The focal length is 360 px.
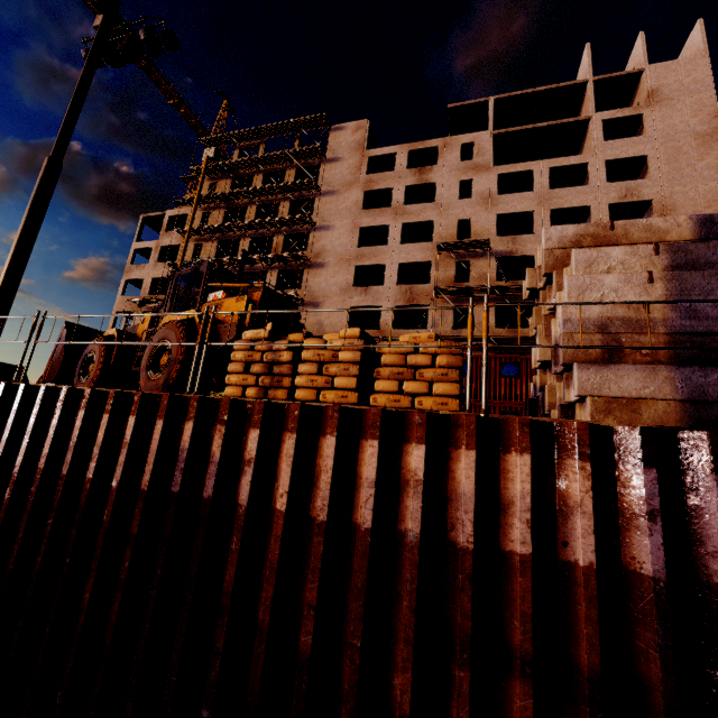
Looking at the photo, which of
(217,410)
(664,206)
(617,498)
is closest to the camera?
(617,498)

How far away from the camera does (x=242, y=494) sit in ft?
13.8

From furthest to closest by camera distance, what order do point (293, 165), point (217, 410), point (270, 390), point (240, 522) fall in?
point (293, 165) > point (270, 390) > point (217, 410) > point (240, 522)

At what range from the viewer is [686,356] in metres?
3.89

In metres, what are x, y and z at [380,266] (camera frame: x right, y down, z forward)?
(2.04, -8.62, 33.44)

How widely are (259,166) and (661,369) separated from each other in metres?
43.8

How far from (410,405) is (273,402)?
6.10 ft

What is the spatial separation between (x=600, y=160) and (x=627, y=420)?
33854mm

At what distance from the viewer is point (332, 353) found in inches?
215

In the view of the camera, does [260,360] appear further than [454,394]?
Yes

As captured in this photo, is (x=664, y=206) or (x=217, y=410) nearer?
(x=217, y=410)

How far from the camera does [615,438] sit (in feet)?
11.1

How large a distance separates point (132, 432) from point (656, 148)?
126 feet

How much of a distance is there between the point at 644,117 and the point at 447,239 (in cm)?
1773

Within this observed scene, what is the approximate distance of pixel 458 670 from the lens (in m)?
3.16

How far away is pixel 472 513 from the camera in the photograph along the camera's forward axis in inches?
136

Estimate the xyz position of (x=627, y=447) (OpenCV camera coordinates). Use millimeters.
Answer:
(2462, 807, 3289)

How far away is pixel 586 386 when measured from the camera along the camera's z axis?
13.2ft

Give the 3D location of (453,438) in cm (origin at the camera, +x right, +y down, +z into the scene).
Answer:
(100, 83, 379)

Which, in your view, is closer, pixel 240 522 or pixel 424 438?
pixel 424 438

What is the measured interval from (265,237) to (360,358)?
3565cm

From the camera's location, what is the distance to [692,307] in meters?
3.97

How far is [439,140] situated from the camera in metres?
33.7
